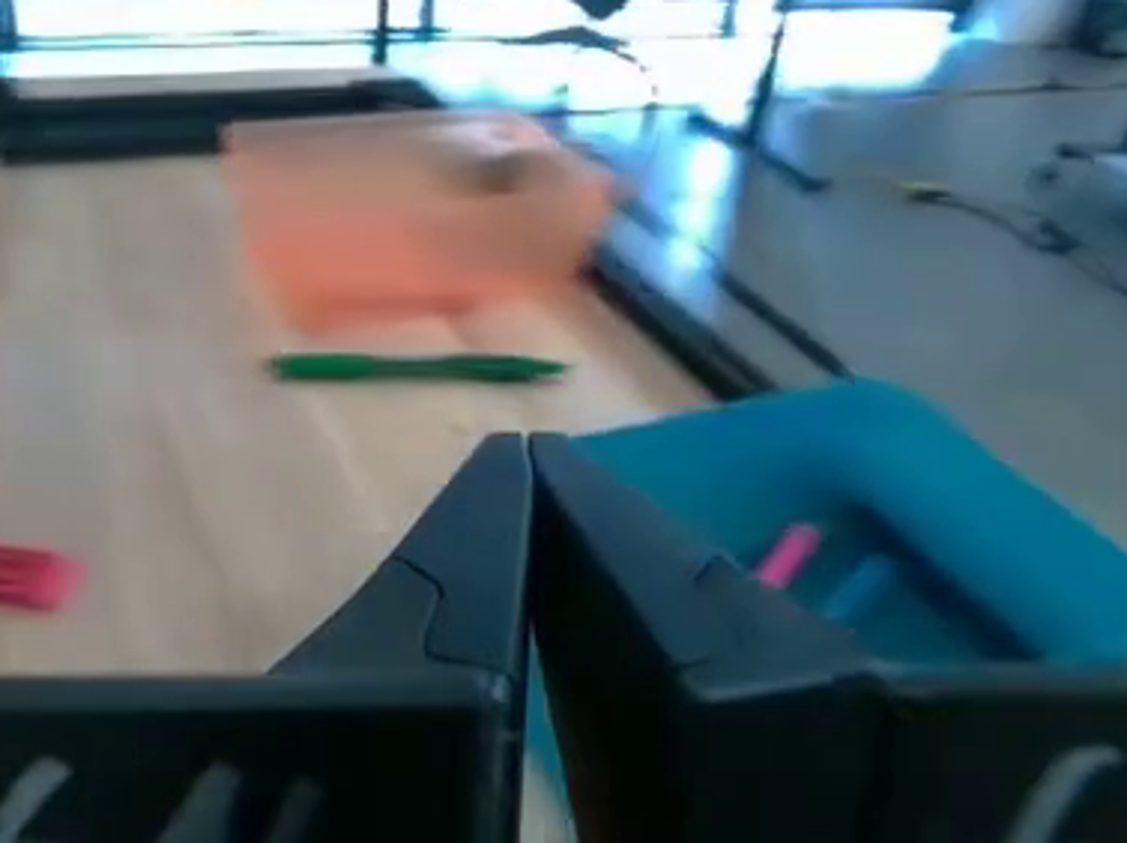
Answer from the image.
**Question:** Any idea how wide the orange bin is?
**Answer:** ~7.6 inches

**Question:** Need depth of the orange bin from the camera.
**Answer:** ~18.6 inches

**Question:** depth from camera for the pink pencil at 799,542
**Answer:** ~14.7 inches

